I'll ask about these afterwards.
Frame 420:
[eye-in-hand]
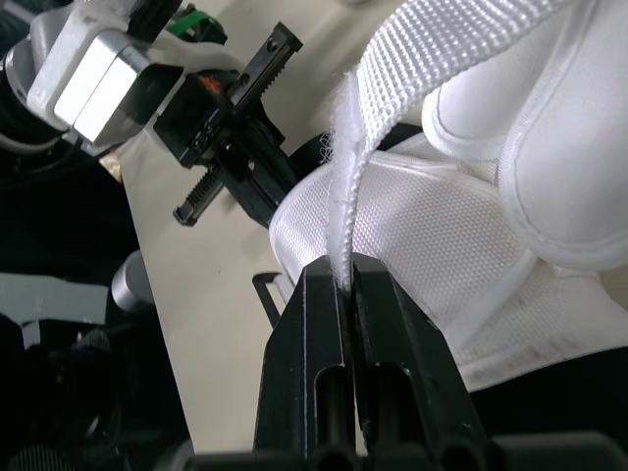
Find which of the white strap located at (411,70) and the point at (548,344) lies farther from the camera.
the point at (548,344)
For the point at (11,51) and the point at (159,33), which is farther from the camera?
the point at (11,51)
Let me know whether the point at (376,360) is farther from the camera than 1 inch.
yes
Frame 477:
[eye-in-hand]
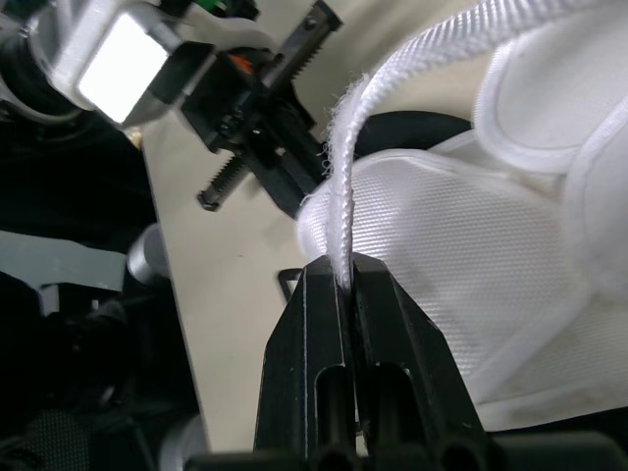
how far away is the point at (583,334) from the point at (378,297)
approximately 3.4 inches
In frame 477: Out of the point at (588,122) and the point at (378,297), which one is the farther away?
the point at (588,122)
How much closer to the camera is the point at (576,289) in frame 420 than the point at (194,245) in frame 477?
6.3 inches
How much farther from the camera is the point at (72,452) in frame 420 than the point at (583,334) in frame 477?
8.3 inches
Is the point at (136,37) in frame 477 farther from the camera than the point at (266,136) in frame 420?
no
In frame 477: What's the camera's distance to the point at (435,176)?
approximately 5.7 inches
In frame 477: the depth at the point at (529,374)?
approximately 4.5 inches
